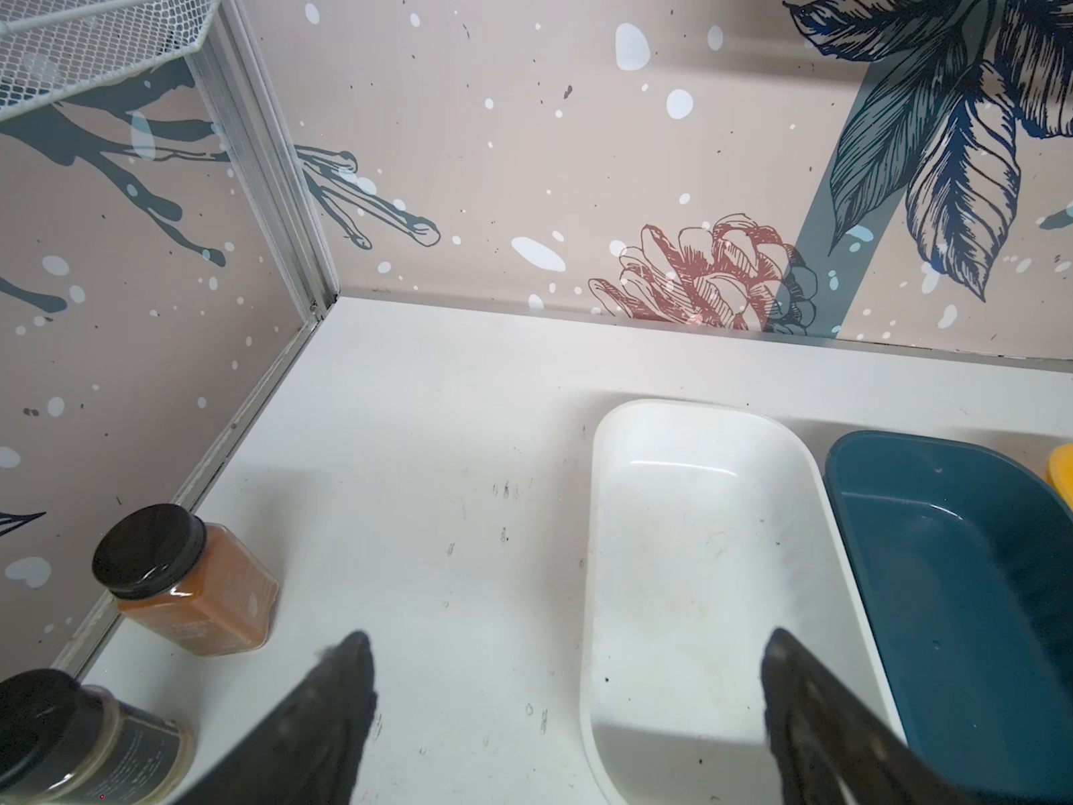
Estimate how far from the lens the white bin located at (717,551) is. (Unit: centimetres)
Looking through the camera, the white bin located at (717,551) is about 34.5 cm away.

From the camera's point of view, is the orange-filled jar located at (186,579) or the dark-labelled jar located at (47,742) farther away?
Looking at the dark-labelled jar located at (47,742) and the orange-filled jar located at (186,579), the one further back is the orange-filled jar.

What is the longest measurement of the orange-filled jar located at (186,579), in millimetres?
In real life, the orange-filled jar located at (186,579) is about 105 mm long.

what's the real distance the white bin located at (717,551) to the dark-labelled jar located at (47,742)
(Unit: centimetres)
As the crow flies, the white bin located at (717,551) to the dark-labelled jar located at (47,742) is 36.2 cm.

